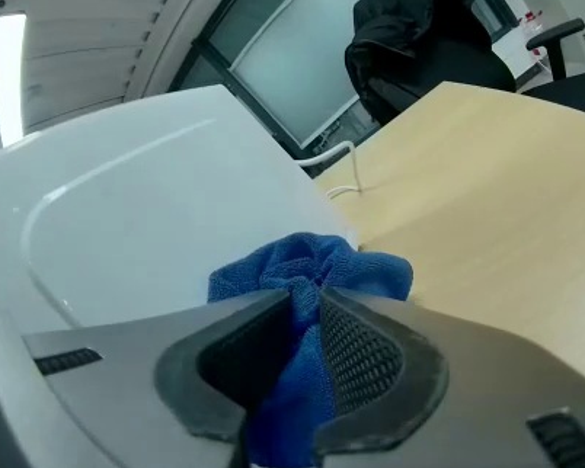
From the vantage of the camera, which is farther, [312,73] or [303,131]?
[303,131]

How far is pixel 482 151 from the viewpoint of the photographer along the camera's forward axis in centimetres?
19.7

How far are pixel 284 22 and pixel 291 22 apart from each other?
0.264 feet

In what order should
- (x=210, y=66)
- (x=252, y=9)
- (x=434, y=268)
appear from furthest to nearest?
(x=210, y=66) → (x=252, y=9) → (x=434, y=268)

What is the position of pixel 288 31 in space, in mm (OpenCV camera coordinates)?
(-64, -2036, 1643)

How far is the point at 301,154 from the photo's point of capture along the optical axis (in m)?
2.453

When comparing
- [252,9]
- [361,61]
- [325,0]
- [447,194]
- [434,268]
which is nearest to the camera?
[434,268]

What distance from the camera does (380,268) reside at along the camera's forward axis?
108 mm

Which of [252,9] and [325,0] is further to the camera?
[252,9]

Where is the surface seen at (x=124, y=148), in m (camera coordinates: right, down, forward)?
(-0.107, -0.048, 0.113)

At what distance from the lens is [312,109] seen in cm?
213.8

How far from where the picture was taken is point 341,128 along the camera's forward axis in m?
2.229

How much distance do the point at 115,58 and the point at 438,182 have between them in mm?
3043

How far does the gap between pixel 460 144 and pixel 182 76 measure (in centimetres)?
329.7

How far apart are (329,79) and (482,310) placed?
2.405 metres

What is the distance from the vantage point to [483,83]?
49.4 centimetres

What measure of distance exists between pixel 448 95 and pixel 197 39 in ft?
9.470

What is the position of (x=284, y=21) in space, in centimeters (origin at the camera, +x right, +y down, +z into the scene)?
(-11.3, -213.0, 158.1)

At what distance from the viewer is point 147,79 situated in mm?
1980

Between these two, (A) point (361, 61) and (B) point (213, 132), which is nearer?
(B) point (213, 132)

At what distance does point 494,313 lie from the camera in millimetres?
111

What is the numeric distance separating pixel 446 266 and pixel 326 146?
2.508 meters

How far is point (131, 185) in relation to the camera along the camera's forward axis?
0.367 ft
